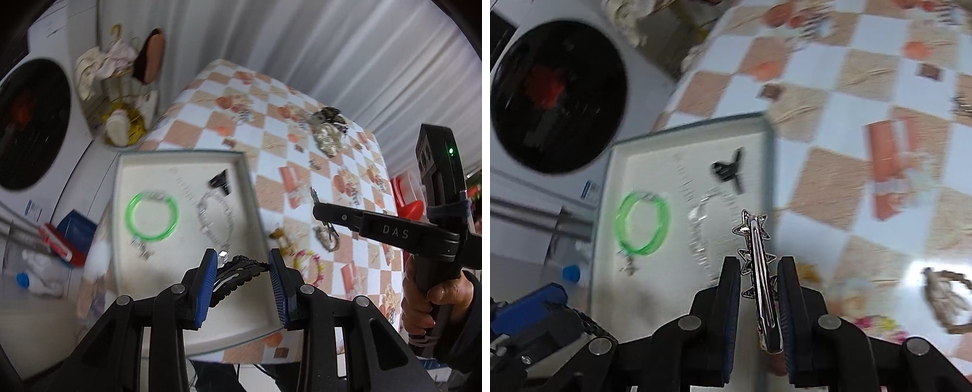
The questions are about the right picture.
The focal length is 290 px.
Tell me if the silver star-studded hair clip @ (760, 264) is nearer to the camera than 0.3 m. Yes.
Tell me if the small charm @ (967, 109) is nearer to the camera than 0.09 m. No.
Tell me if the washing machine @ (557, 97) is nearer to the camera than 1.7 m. Yes.
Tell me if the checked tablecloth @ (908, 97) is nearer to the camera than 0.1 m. No.
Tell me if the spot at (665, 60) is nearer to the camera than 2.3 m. Yes.
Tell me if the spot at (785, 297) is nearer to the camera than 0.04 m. No.
